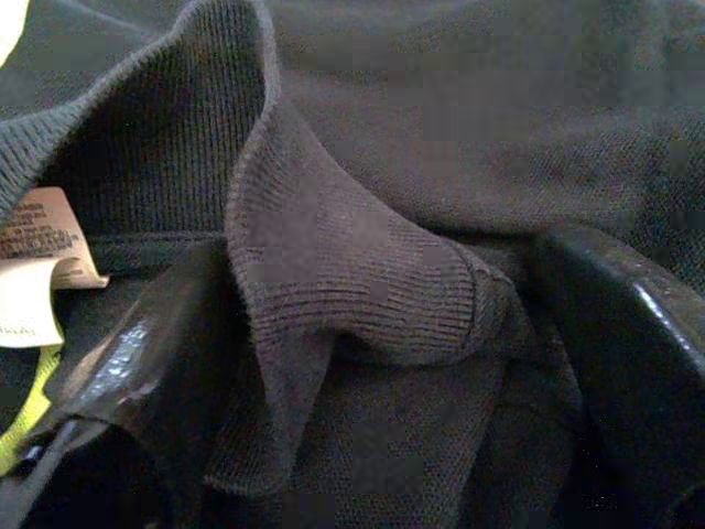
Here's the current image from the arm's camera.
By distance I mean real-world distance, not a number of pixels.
Please give distance of the point at <441, 443> from the point at <447, 175>. Tell me briefly.
=> They're about 6.0 centimeters apart.
In this photo, does the point at <438, 76> lie less than 9 centimeters from the point the shot was taken from?
=> No
Estimate the distance between the camera and the white label @ <39, 266>. Tell me briefly.
=> That's 8.6 centimeters.
what is distance of the point at <359, 66> to the camera
Tell me briefly.
=> The depth is 12.9 centimeters.
depth from camera for the point at <447, 175>
Tell me briefly.
=> About 10.7 centimeters from the camera.
Depth reading at the point at <225, 459>? Tell me briefly.
=> About 7.5 centimeters.
Looking at this photo, what's the depth of the point at <235, 122>? Tell me briefly.
=> It's roughly 9.6 centimeters from the lens.
Find the distance between the point at <620, 447> and the camera. Tell me briefly.
=> Looks like 6.9 centimeters.
